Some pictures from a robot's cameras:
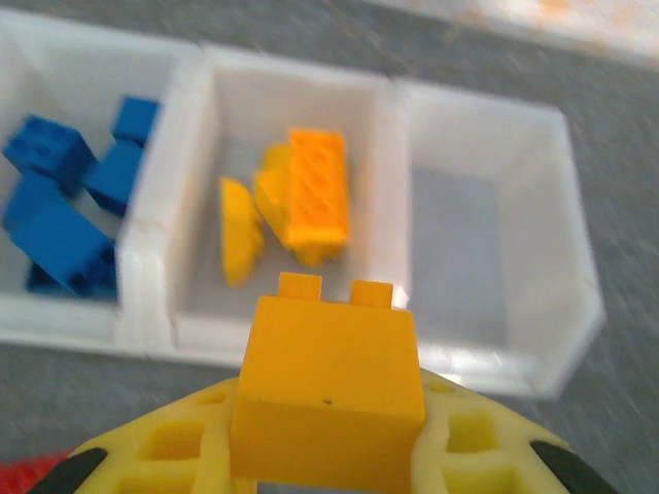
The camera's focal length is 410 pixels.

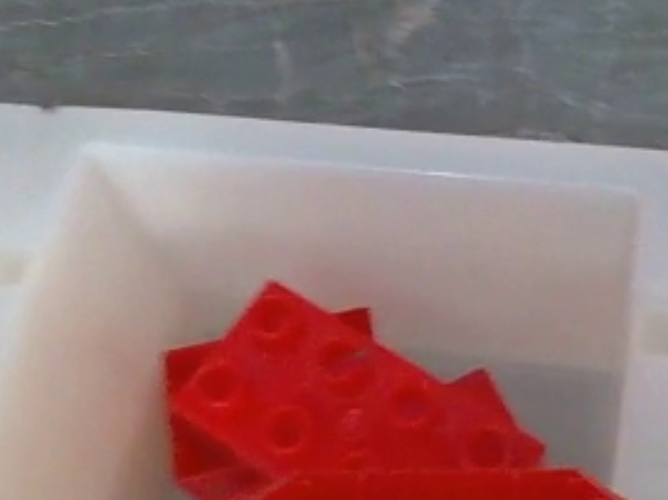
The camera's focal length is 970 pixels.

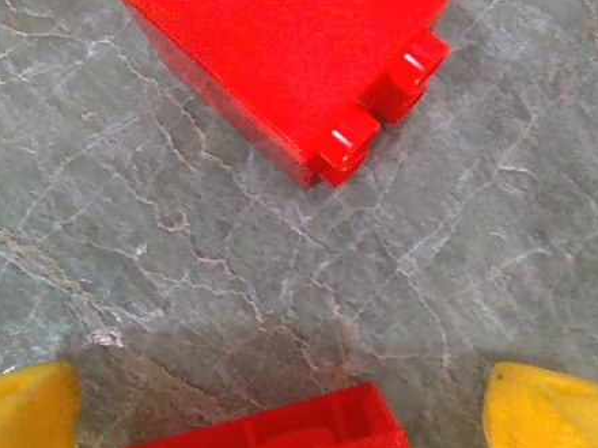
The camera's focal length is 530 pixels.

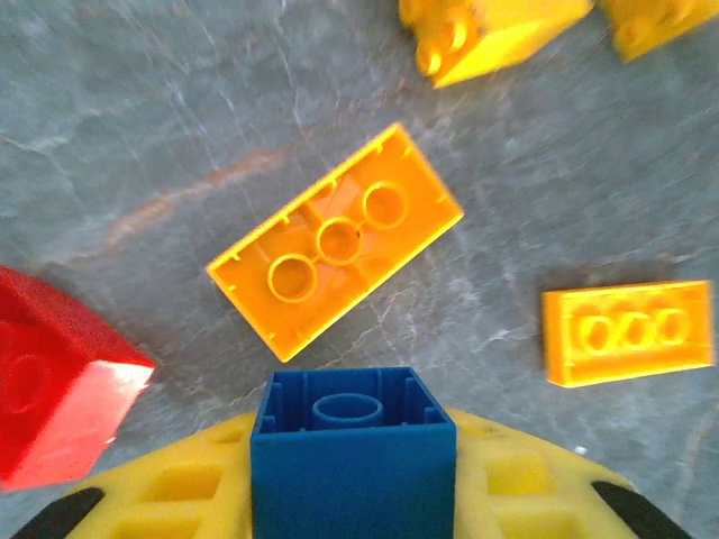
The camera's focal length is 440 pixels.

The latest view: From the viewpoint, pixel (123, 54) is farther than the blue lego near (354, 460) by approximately 6cm.
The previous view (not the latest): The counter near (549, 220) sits 10cm from the camera.
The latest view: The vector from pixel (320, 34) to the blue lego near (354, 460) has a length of 13cm.
